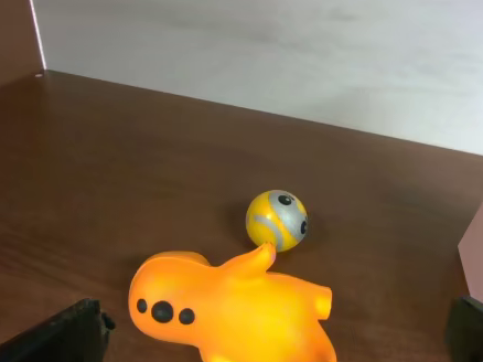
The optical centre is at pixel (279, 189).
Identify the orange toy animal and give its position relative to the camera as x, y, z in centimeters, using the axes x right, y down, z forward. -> (-2.5, 7.3, 21.5)
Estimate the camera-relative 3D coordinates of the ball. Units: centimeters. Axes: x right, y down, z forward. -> (-0.3, 2.2, 30.7)
